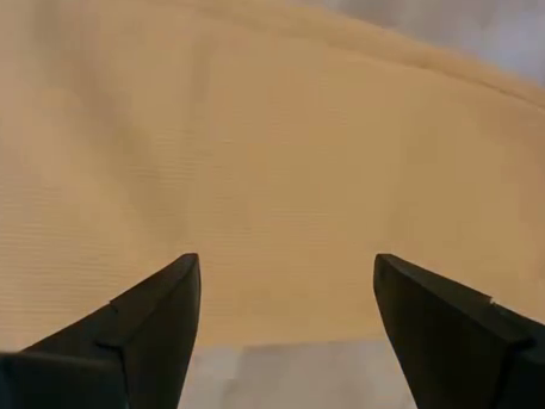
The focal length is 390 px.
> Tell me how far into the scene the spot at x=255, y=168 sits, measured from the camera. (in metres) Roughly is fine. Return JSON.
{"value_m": 0.28}
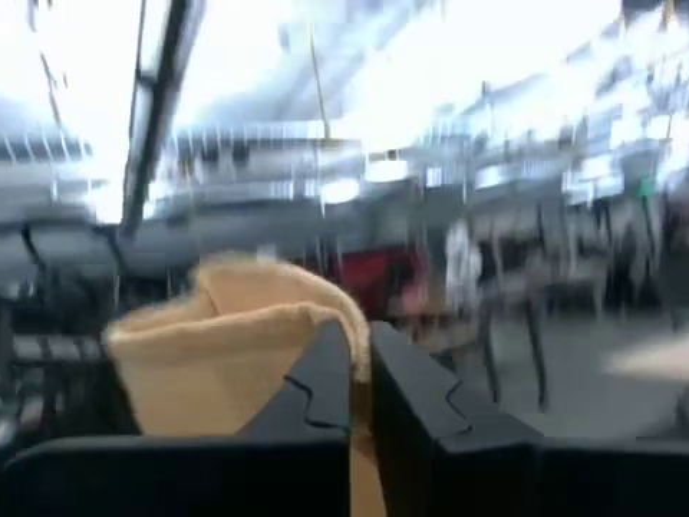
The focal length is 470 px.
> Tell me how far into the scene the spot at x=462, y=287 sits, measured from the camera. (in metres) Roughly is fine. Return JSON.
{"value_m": 3.70}
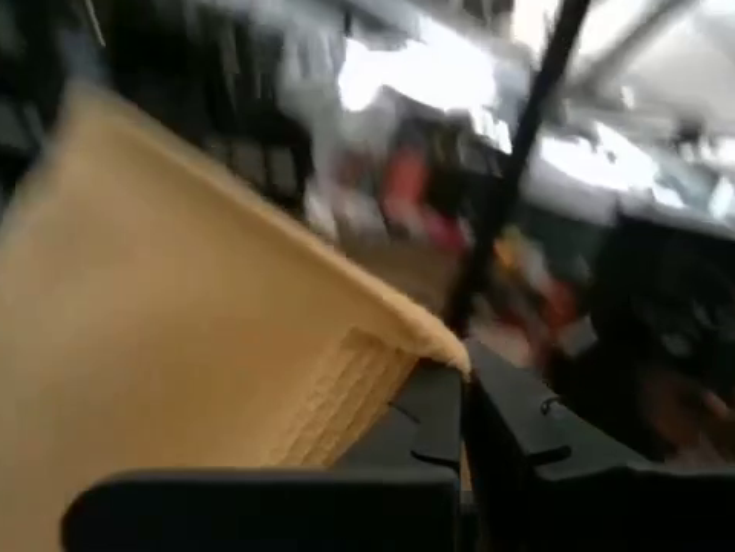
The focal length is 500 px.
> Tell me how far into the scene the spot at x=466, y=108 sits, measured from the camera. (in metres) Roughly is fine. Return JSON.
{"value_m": 3.56}
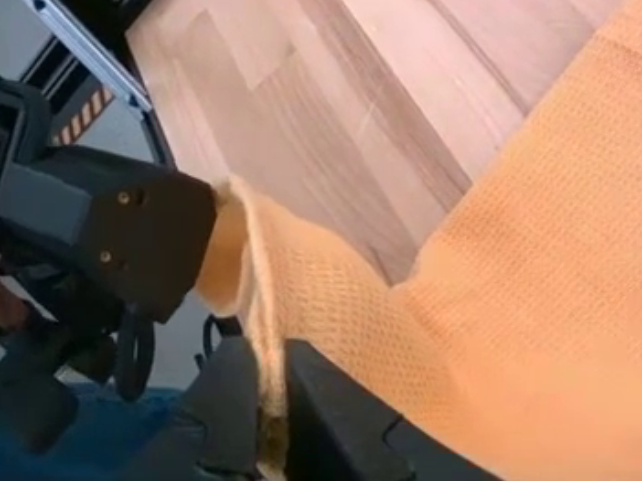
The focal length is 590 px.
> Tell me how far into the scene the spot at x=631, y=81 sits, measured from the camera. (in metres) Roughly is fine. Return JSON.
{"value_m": 0.32}
